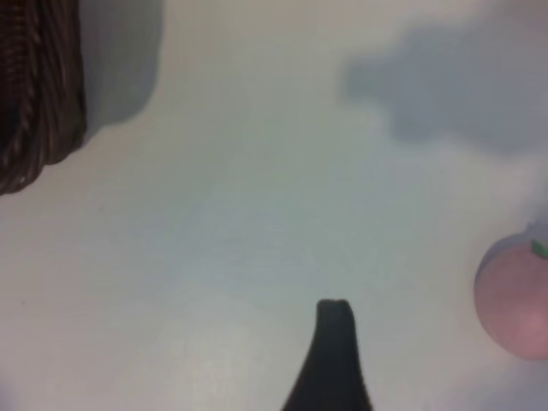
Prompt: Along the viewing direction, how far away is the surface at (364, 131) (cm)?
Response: 23.5 cm

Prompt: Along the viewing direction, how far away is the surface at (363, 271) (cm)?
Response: 22.9 cm

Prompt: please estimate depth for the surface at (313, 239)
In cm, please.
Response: 23.2 cm

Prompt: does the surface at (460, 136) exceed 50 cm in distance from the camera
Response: nope

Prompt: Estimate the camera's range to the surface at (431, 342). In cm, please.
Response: 22.5 cm

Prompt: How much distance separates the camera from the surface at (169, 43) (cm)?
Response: 24.5 cm

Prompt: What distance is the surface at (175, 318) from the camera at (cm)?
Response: 23.3 cm

